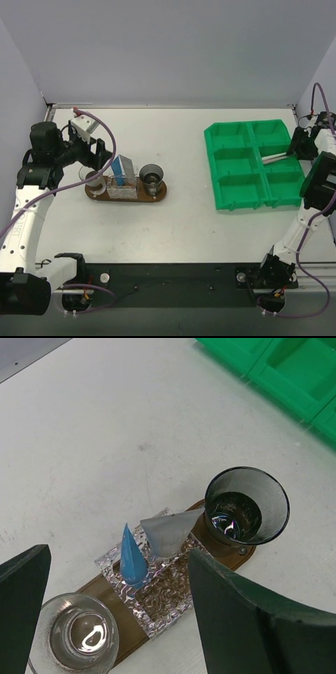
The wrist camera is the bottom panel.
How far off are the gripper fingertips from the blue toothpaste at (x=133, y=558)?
0.102 m

